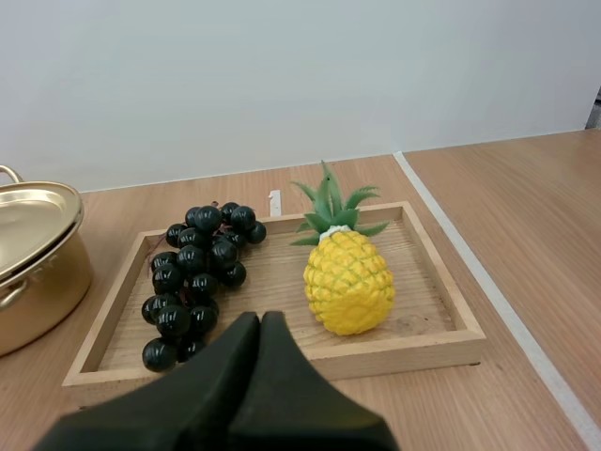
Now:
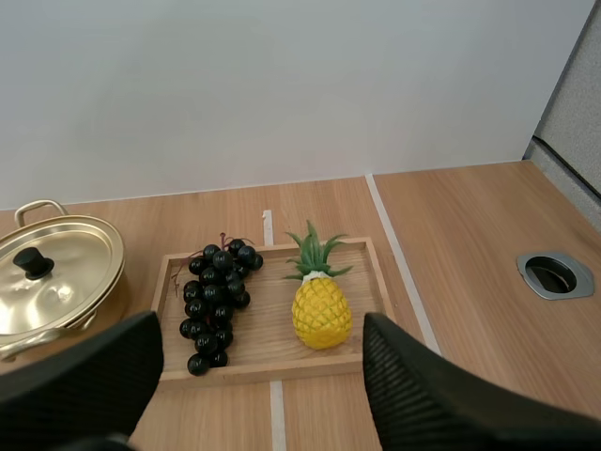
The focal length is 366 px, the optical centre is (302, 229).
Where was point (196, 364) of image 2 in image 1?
[156, 352]
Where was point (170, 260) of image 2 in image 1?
[146, 238]
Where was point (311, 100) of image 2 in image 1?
[324, 51]
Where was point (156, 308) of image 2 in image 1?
[116, 290]
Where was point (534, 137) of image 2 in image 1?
[597, 101]
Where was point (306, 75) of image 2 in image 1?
[317, 18]
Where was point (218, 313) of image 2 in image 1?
[196, 283]
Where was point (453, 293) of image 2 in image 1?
[534, 265]
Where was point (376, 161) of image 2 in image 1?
[405, 133]
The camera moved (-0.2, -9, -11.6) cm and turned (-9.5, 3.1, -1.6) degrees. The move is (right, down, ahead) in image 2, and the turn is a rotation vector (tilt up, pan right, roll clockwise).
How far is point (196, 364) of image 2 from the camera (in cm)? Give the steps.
Match in image 1: (156, 352)
Lens distortion: small
Corrected for the turn = (156, 352) rotated by (9.5, -3.1, 1.6) degrees = (136, 285)
Shift in y = 285 - 364 = -79 px
Pixels from centre = 285 - 229 = 56 px
Depth = (focal length · move down - pixels from centre · move ahead) / shift = (366 · (-9) - 56 · (-11.6)) / (-79) = (-3294 - (-649.6)) / (-79) = -2644.4 / (-79) = 33.5 cm
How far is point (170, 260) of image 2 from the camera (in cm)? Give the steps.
Match in image 1: (146, 238)
Lens distortion: small
Corrected for the turn = (146, 238) rotated by (9.5, -3.1, 1.6) degrees = (121, 172)
Shift in y = 172 - 260 = -88 px
Pixels from centre = 172 - 229 = -57 px
Depth = (focal length · move down - pixels from centre · move ahead) / shift = (366 · (-9) - (-57) · (-11.6)) / (-88) = (-3294 - 661.2) / (-88) = -3955.2 / (-88) = 44.9 cm
